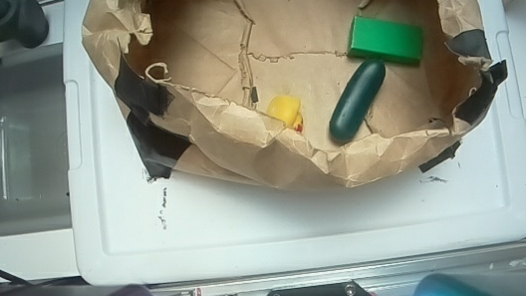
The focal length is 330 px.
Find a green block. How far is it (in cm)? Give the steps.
Pixel: (387, 40)
Edge pixels: (349, 35), (423, 46)
Size in pixels = √((423 - 349)² + (46 - 35)²) = 75 px
Physical size ≈ 6.5 cm
Depth = focal length × physical size / size in pixels = 330 × 6.5 / 75 = 28.6 cm
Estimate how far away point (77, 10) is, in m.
0.308
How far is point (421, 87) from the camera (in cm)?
28.6
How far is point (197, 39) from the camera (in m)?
0.301
